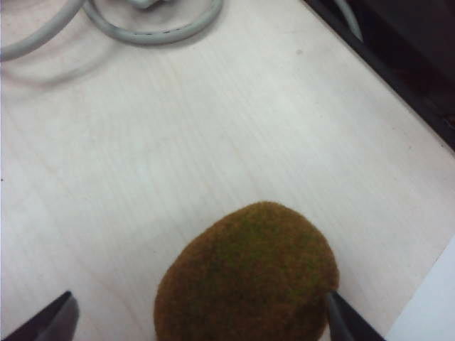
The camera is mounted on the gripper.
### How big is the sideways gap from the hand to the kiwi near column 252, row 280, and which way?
The sideways correction needed to align the end effector with the kiwi near column 252, row 280 is 1.5 centimetres right.

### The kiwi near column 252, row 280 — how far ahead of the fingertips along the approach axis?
Projected onto the approach axis, the distance from the fingertips to the kiwi near column 252, row 280 comes to 0.6 centimetres.

